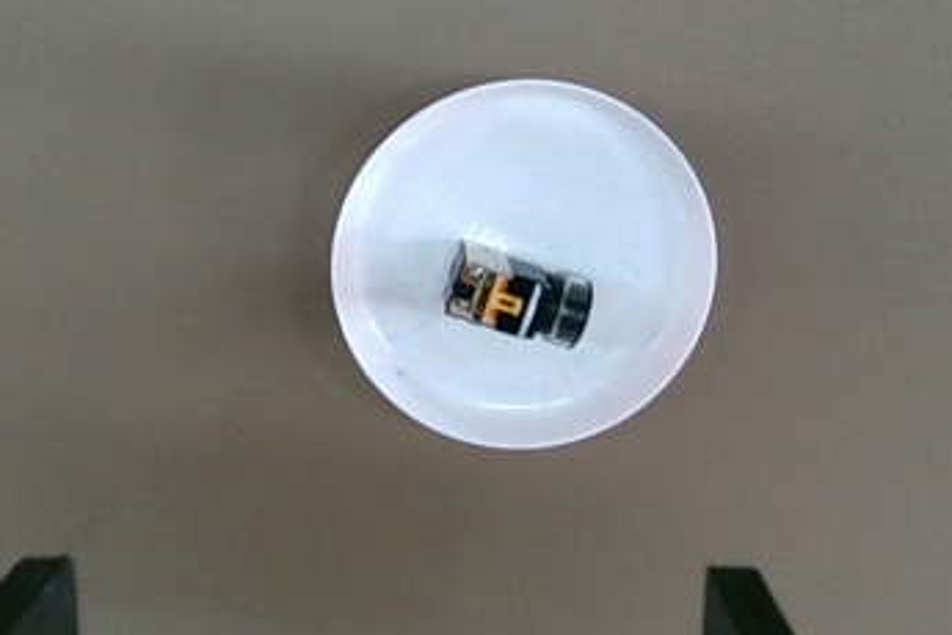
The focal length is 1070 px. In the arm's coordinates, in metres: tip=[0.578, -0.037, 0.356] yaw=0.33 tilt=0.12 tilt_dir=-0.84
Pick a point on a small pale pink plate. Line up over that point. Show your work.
Small pale pink plate: pixel (533, 147)
Where the gripper would land: (406, 165)
Error right in the picture ≈ 0.062 m
Error up in the picture ≈ 0.007 m
Picture right, in the arm's axes = (cos(yaw), sin(yaw)) = (cos(0.33), sin(0.33)) = (0.946, 0.324)
Picture up, in the arm's axes = (-sin(yaw), cos(yaw)) = (-0.324, 0.946)
Move = error right × picture right + error up × picture up = 0.062 × (0.946, 0.324) + 0.007 × (-0.324, 0.946) = (0.056, 0.027) m
Target = tip + move = (0.578, -0.037) + (0.056, 0.027) = (0.634, -0.010) m
Distance to move = √(0.056² + 0.027²) = 0.062 m
Lined up already (within 0.02 m)? 0.062 ≥ 0.02, so no
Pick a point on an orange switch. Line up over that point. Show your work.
Orange switch: pixel (517, 299)
Where the gripper would land: (406, 165)
Error right in the picture ≈ 0.051 m
Error up in the picture ≈ -0.059 m
Picture right, in the arm's axes = (cos(yaw), sin(yaw)) = (cos(0.33), sin(0.33)) = (0.946, 0.324)
Picture up, in the arm's axes = (-sin(yaw), cos(yaw)) = (-0.324, 0.946)
Move = error right × picture right + error up × picture up = 0.051 × (0.946, 0.324) + (-0.059) × (-0.324, 0.946) = (0.067, -0.039) m
Target = tip + move = (0.578, -0.037) + (0.067, -0.039) = (0.645, -0.076) m
Distance to move = √(0.067² + (-0.039)²) = 0.078 m
Lined up already (within 0.02 m)? 0.078 ≥ 0.02, so no
